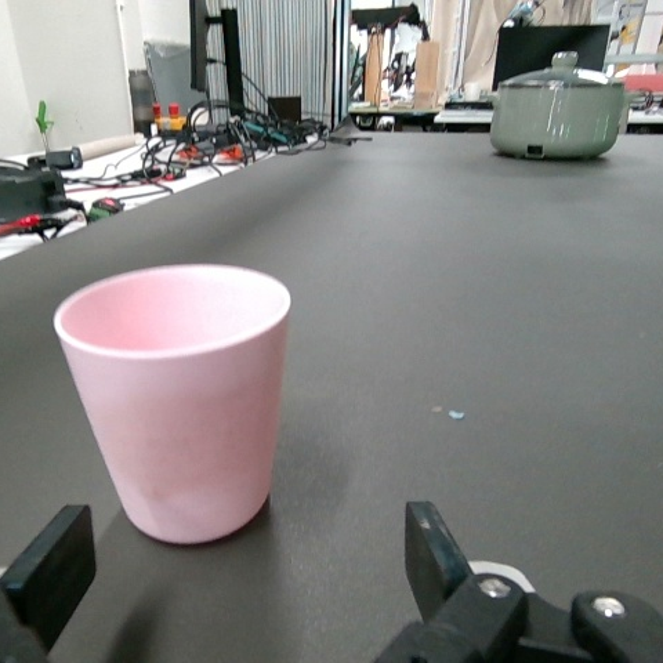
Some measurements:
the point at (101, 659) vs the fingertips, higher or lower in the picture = Lower
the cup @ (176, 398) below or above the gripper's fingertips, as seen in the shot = Above
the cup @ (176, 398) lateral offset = Left 21 mm
